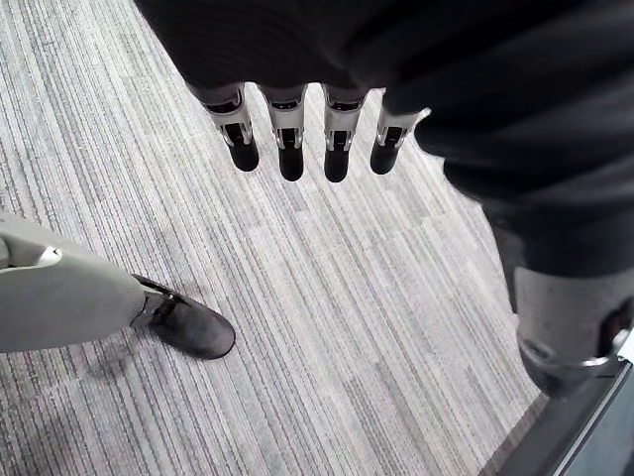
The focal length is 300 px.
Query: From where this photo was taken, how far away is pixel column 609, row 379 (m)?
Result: 0.597 metres from the camera.
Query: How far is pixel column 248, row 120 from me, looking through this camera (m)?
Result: Close to 0.137 metres.
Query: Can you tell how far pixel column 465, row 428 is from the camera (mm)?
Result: Approximately 566 millimetres.
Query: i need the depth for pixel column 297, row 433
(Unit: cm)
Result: It's roughly 45.4 centimetres from the lens.
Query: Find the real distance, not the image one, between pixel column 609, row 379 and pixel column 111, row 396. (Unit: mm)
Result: roughly 864 millimetres
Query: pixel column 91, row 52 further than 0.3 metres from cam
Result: yes
